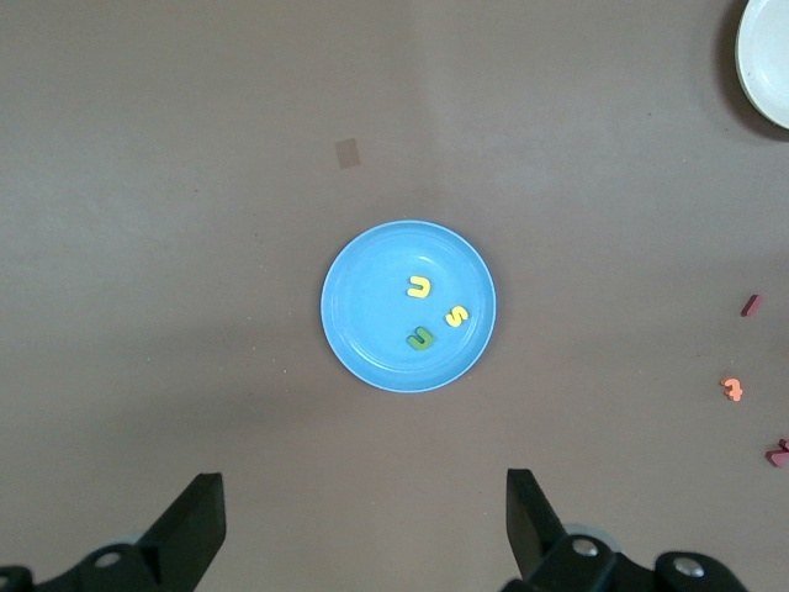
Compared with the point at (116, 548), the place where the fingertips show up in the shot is higher.
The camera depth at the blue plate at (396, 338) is 56.4 cm.
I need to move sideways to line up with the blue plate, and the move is 0.7 cm right.
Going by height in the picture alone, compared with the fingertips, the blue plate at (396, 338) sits higher.
